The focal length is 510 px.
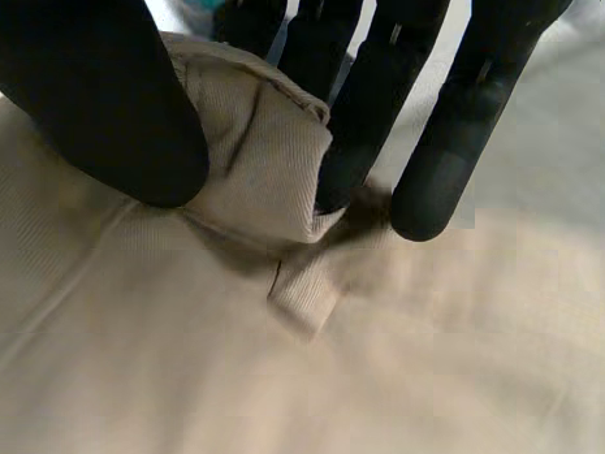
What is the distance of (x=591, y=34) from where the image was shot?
0.841 metres

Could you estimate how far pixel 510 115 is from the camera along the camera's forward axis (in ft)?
2.738

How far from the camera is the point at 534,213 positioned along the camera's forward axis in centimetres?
72.2

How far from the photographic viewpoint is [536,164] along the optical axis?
0.763 meters

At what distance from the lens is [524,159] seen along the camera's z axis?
0.777 metres

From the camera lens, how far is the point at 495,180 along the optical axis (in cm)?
78.1

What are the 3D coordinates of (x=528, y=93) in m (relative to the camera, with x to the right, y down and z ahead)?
(0.360, -0.214, 0.843)

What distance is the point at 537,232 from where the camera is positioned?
70.5 centimetres

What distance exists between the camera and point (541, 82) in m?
0.842

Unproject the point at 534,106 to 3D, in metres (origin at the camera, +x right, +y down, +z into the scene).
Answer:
(0.359, -0.188, 0.822)

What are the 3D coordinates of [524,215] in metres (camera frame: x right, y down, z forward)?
(0.304, -0.016, 0.727)

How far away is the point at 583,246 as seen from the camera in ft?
2.186
